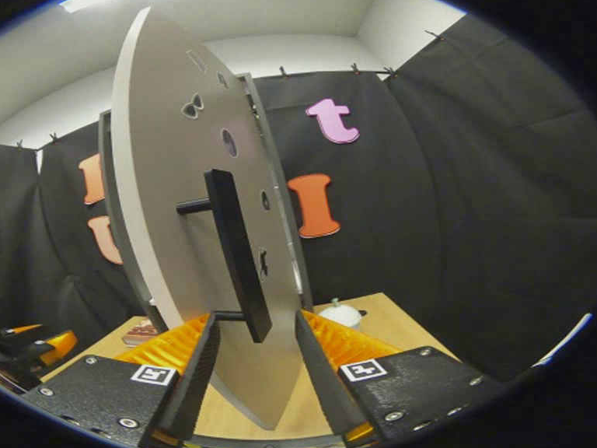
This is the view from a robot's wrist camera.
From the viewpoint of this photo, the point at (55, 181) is 52.9 centimeters away.
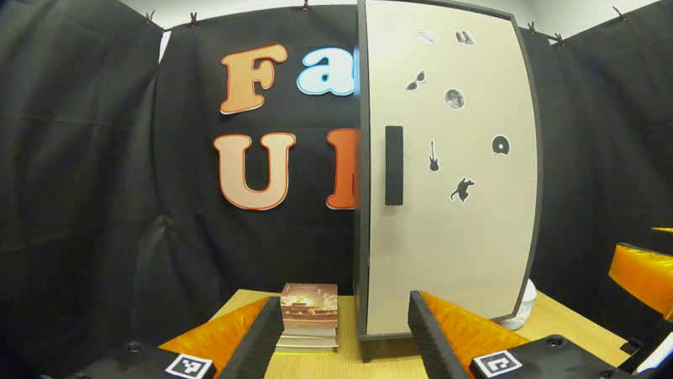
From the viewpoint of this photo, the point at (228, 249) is 103.8 centimeters away.
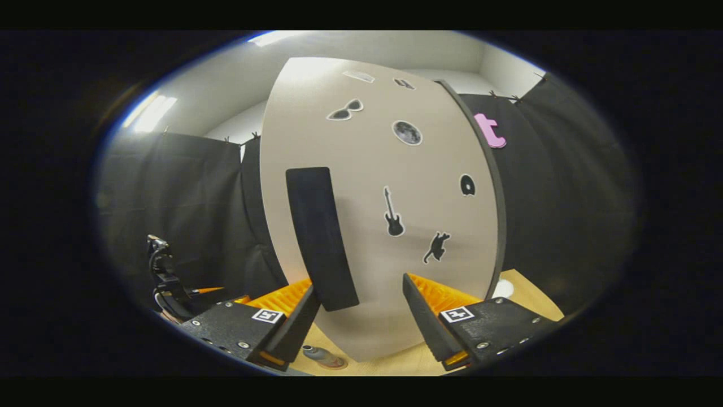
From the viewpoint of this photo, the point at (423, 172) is 17.3 centimeters away.
